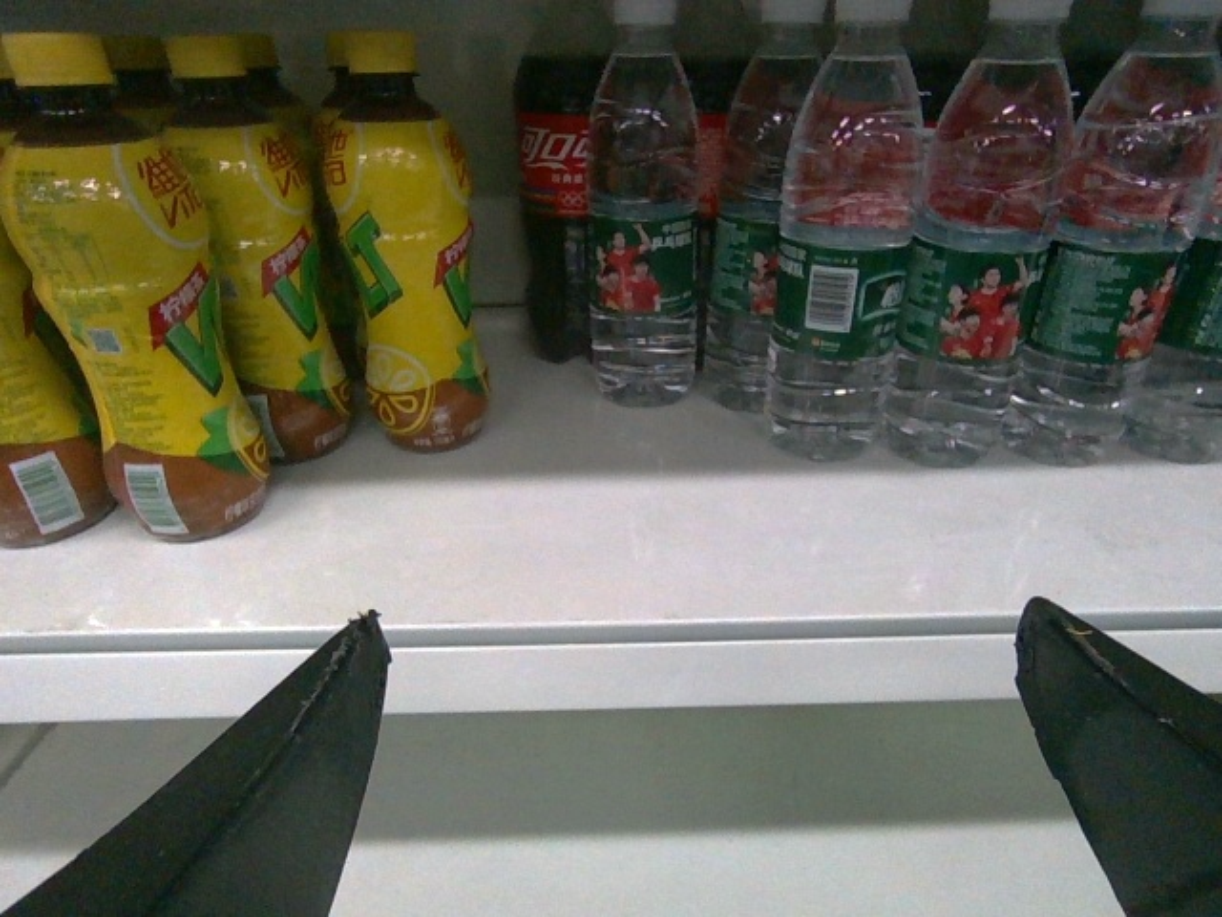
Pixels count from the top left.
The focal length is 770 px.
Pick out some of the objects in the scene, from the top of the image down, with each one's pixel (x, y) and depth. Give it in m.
- yellow tea bottle: [260, 56]; 0.350 m
- dark cola bottle: [558, 75]; 0.436 m
- clear plastic water bottle: [766, 106]; 0.386 m
- clear plastic water bottle: [999, 148]; 0.328 m
- clear plastic water bottle: [852, 170]; 0.343 m
- yellow tea bottle: [396, 170]; 0.344 m
- yellow tea bottle: [251, 178]; 0.337 m
- clear plastic water bottle: [642, 180]; 0.407 m
- clear plastic water bottle: [1138, 182]; 0.334 m
- yellow tea bottle: [109, 226]; 0.278 m
- yellow tea bottle: [340, 300]; 0.412 m
- yellow tea bottle: [52, 482]; 0.342 m

